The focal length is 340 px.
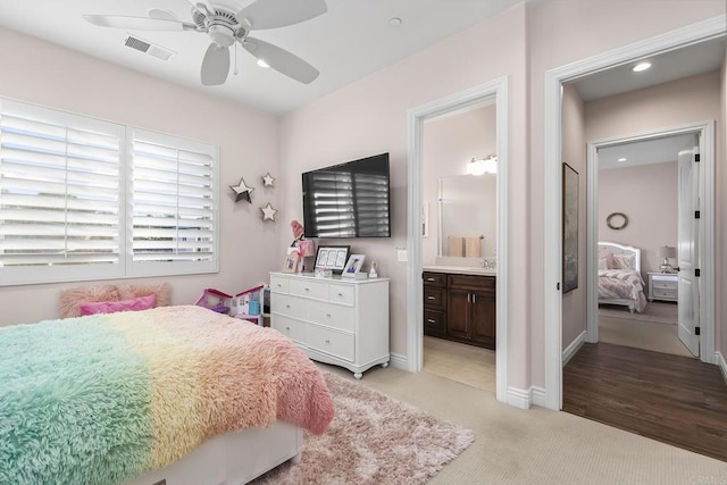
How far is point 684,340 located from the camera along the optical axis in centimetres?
392

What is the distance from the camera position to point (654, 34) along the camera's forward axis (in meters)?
1.98

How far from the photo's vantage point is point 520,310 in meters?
2.46

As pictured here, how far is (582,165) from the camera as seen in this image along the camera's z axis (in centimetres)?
392

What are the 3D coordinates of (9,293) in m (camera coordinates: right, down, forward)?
(-2.83, 0.41, 2.71)

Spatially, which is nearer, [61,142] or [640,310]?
[61,142]

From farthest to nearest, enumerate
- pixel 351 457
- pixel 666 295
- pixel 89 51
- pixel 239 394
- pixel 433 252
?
pixel 666 295
pixel 433 252
pixel 89 51
pixel 351 457
pixel 239 394

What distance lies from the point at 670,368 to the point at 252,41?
442cm

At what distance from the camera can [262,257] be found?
4348mm

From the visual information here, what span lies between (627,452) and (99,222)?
429 cm

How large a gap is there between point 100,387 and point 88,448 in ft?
0.64

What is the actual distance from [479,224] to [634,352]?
7.08ft

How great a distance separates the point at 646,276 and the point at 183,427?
8428 millimetres

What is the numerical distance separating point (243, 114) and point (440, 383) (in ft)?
12.2

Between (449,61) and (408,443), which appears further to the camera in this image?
(449,61)

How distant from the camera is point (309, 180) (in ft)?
12.4

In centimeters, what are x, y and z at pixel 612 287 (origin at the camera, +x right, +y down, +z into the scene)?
(427, 78, 580)

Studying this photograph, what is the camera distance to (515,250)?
2486 mm

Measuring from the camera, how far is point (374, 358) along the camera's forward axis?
3080mm

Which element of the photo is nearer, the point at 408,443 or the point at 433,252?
the point at 408,443

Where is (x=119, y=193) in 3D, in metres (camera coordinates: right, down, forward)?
(-2.30, -0.46, 3.20)

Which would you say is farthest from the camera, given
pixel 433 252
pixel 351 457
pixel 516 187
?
pixel 433 252

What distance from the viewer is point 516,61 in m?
2.46
